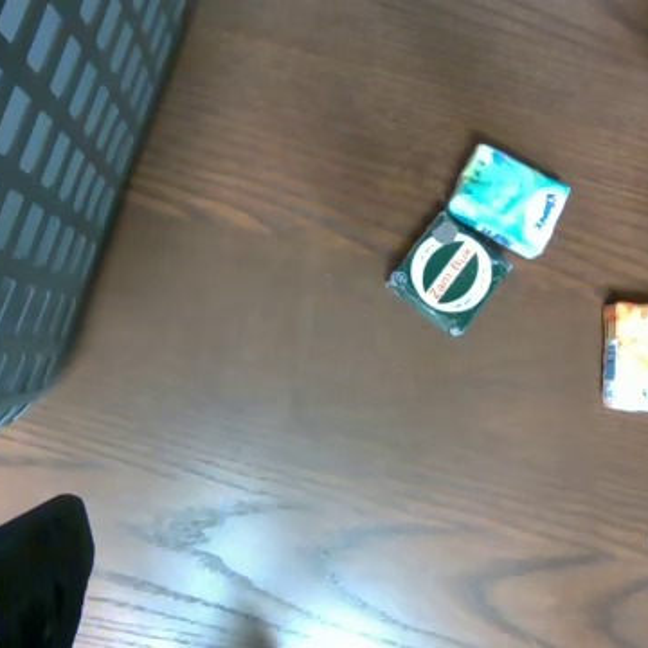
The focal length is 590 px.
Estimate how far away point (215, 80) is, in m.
0.426
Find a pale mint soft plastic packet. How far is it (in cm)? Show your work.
Pixel: (510, 200)
Endpoints: (462, 178), (554, 226)
Apparent size = √((554 − 462)² + (226 − 178)²) = 104 px
Actual size ≈ 7.2 cm
Distance = focal length × actual size ÷ apparent size = 590 × 7.2 ÷ 104 = 40.8 cm
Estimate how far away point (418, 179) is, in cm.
43.2
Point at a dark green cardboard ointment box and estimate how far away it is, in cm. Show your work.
Pixel: (445, 279)
Endpoints: (422, 311), (479, 237)
Apparent size = √((479 − 422)² + (311 − 237)²) = 93 px
Actual size ≈ 6.5 cm
Distance = focal length × actual size ÷ apparent size = 590 × 6.5 ÷ 93 = 41.2 cm
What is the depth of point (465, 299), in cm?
40.1
